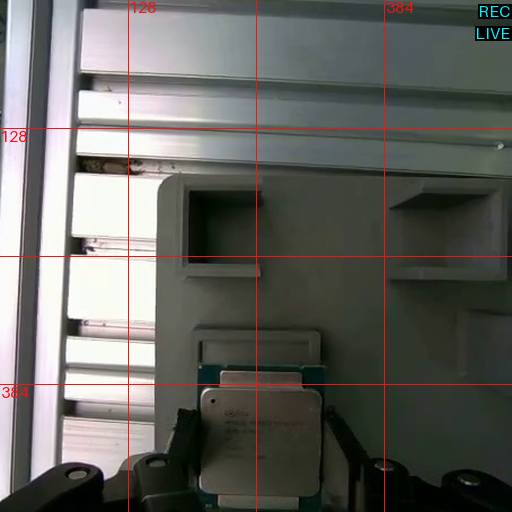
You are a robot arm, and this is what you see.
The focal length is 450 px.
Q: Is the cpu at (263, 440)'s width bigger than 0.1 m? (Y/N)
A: N
